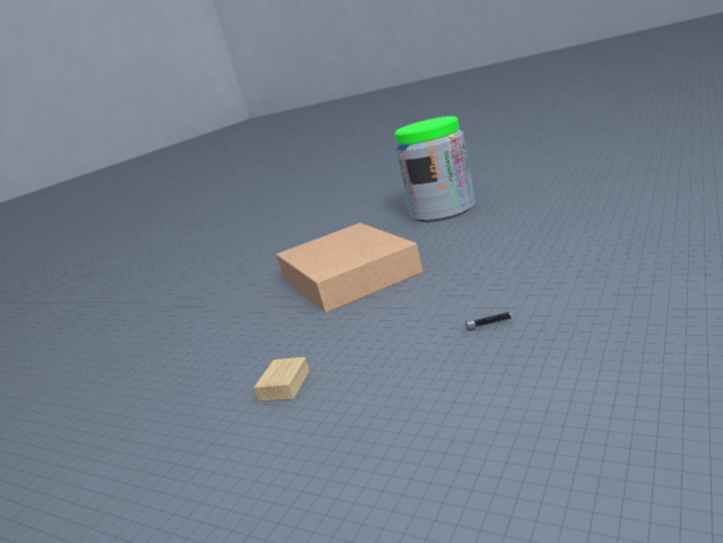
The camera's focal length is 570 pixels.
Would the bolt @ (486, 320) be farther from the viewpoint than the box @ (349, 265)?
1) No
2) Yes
1)
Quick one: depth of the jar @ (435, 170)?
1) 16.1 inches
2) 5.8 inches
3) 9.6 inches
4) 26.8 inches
4)
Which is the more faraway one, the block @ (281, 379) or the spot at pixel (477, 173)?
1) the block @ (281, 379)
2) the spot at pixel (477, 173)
2)
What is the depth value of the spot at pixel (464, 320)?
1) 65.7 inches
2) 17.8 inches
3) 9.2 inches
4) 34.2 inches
2)
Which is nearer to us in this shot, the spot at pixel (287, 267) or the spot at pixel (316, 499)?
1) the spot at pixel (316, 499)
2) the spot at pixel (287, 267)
1)
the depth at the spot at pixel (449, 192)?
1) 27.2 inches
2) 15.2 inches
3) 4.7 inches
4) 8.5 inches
1)
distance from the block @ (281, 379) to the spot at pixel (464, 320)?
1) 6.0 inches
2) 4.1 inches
1)
